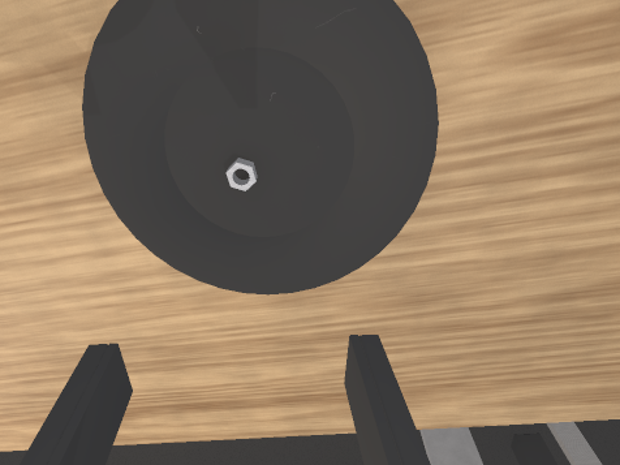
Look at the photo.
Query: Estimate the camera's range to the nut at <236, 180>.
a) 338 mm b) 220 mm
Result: b
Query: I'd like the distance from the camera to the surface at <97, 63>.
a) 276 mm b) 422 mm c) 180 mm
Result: c
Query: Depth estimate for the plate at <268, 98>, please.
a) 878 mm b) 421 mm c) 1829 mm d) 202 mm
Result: d
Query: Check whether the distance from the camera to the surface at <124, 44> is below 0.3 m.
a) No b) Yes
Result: b
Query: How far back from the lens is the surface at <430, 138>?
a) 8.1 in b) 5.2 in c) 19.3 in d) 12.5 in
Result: a
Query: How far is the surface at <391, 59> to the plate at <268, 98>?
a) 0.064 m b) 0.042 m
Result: a
